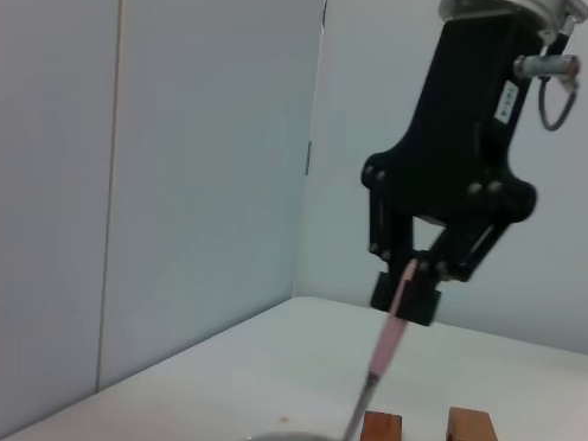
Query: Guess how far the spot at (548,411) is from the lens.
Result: Roughly 64.0 cm.
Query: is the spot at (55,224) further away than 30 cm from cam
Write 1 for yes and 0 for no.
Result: 1
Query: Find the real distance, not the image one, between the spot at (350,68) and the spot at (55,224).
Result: Around 49.4 cm.
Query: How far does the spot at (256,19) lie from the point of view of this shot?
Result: Approximately 73.6 cm.
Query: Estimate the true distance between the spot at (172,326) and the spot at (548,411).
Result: I get 35.1 cm.
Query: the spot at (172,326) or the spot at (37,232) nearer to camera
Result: Closer: the spot at (37,232)
